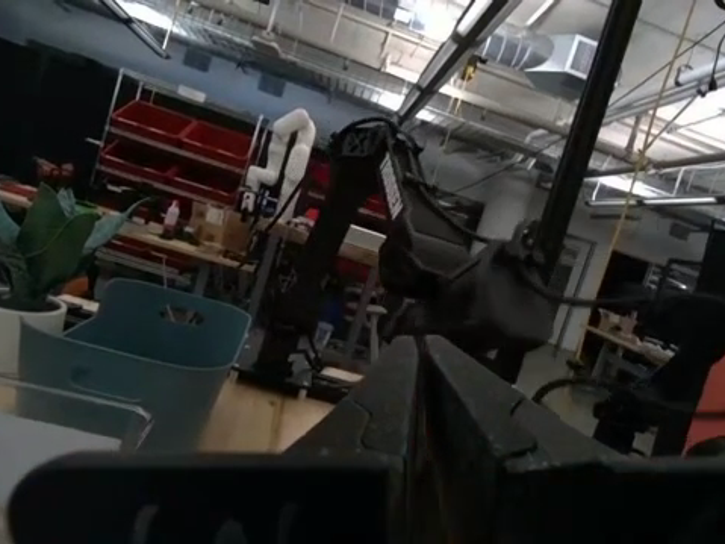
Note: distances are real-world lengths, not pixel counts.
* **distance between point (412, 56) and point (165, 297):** 4625 millimeters
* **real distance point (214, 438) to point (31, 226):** 312 millimeters
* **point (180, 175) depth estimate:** 3666 millimeters
